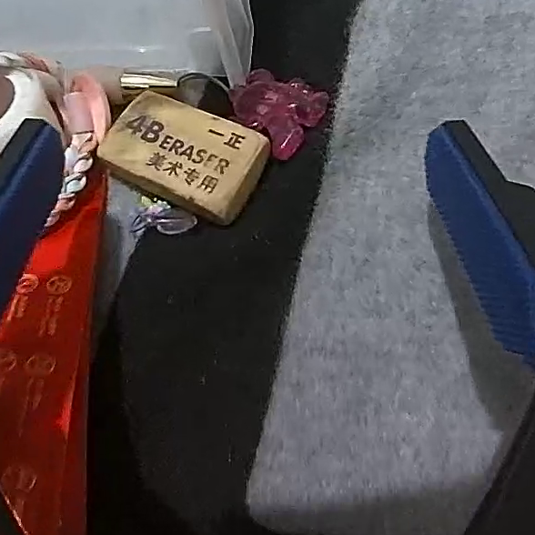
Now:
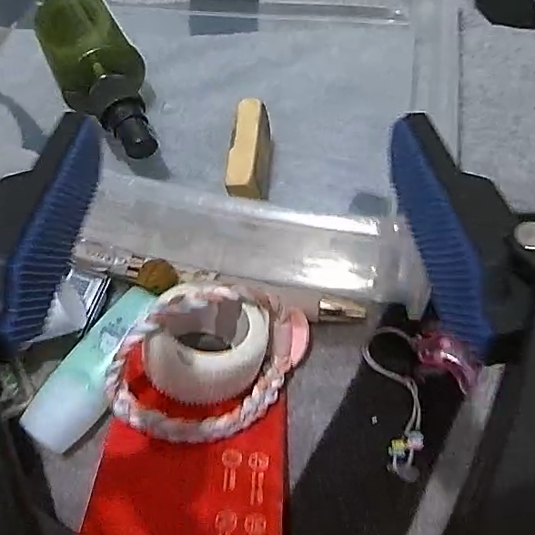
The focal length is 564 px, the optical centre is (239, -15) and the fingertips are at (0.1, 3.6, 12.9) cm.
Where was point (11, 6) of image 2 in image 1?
out of view
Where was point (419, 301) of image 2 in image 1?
[241, 63]
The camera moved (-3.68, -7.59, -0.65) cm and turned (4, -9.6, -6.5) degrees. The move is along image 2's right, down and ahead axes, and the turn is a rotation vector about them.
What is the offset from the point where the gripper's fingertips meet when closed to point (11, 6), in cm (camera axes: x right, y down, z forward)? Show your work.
Same point in image 1: out of view, so can't triangulate
Depth ≈ 33.0 cm
Right of the camera ≈ -14.2 cm
Down from the camera ≈ 1.3 cm
From the fingertips = (right, down, depth) − fingertips = (-14.2, 1.3, 33.0) − (0.1, 3.6, 12.9) = (-14.3, -2.3, 20.1) cm
Between the fingers? no
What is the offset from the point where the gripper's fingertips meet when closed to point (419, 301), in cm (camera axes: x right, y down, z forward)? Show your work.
Same point in image 1: (241, 63)
Lens distortion: too large to triangulate
Depth ≈ 15.7 cm
Right of the camera ≈ 5.9 cm
Down from the camera ≈ 10.4 cm
From the fingertips = (right, down, depth) − fingertips = (5.9, 10.4, 15.7) − (0.1, 3.6, 12.9) = (5.8, 6.8, 2.8) cm
Between the fingers? no
